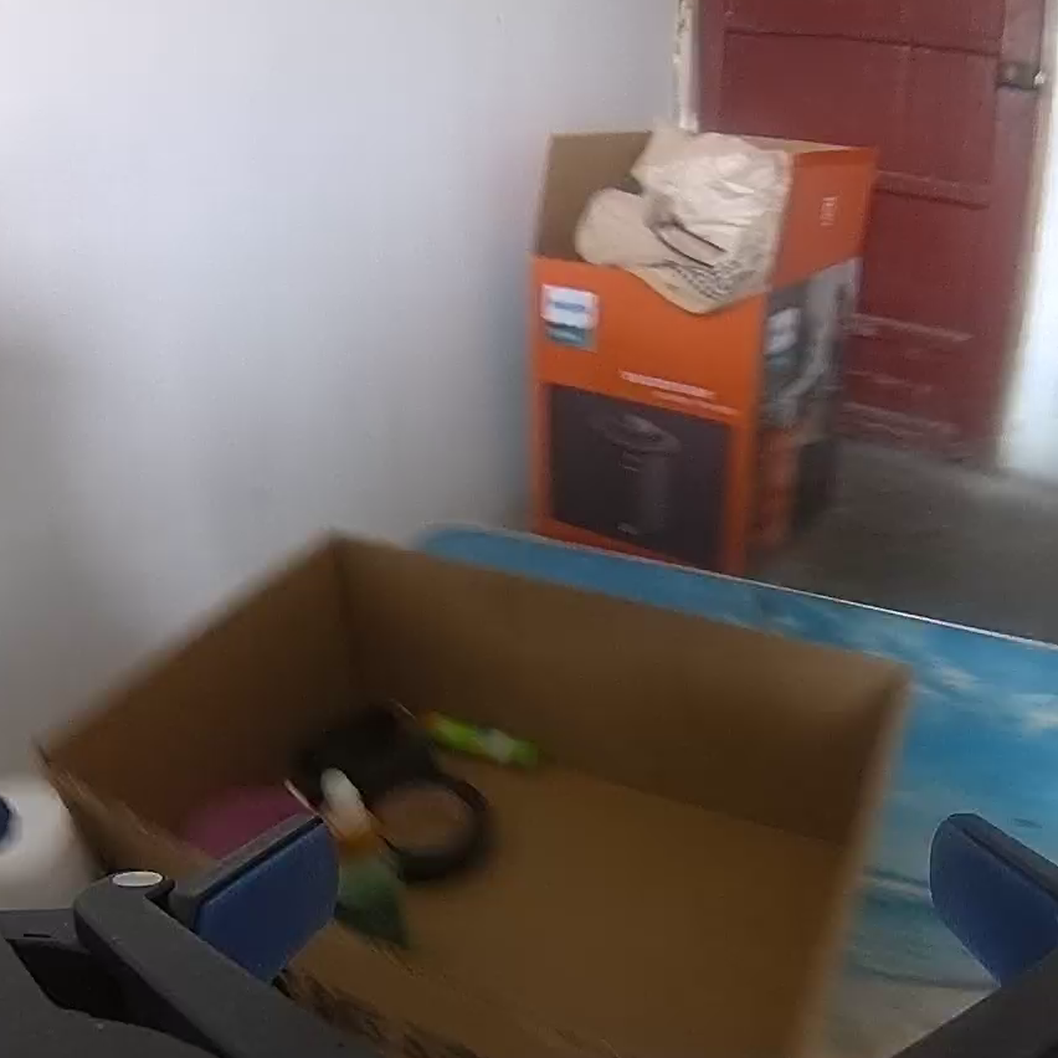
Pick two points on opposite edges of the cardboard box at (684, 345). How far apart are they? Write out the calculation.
True size ≈ 53.4 cm
Opposite edges: (530, 325), (838, 366)
Size in pixels = √((838 - 530)² + (366 - 325)²) = 311 px
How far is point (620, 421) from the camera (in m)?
1.469
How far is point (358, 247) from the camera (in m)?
1.164
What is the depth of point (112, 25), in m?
0.701
